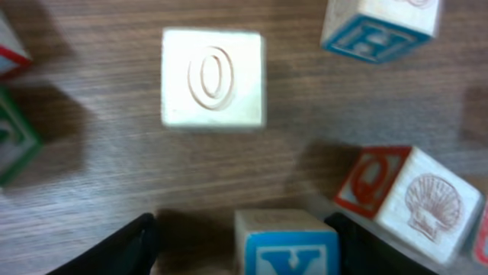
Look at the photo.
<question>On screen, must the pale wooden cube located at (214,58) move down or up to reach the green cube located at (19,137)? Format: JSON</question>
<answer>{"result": "down"}</answer>
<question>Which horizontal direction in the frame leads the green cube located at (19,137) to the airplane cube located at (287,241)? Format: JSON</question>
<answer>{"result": "right"}</answer>
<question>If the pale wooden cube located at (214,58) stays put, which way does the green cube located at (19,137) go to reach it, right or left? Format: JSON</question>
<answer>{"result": "right"}</answer>
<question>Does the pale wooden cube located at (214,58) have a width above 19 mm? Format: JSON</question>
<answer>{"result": true}</answer>
